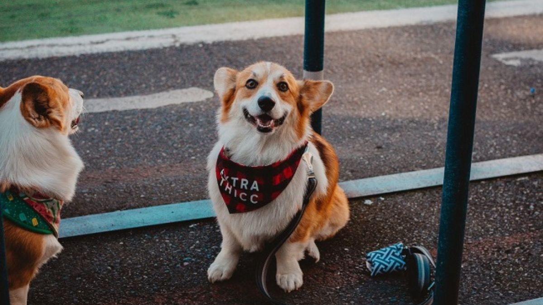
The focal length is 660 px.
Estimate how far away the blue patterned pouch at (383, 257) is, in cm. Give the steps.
Opposite edges: (365, 264), (405, 255)
Actual size ≈ 19.5 cm
Size in pixels = √((405 - 365)² + (264 - 255)²) = 41 px
Distance from the camera = focal length · actual size / size in pixels = 660 · 19.5 / 41 = 313.9 cm
